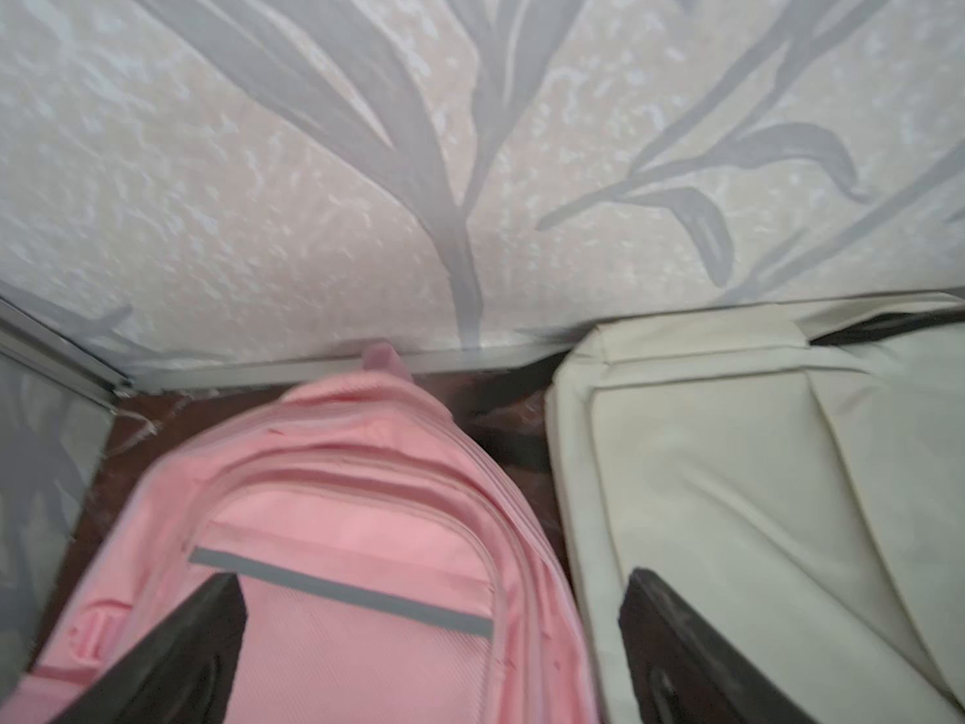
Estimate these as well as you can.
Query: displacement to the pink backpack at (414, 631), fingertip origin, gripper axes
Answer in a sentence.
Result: The fingertips will meet the pink backpack after a gripper-frame move of 10 millimetres left, 178 millimetres down and 102 millimetres forward.
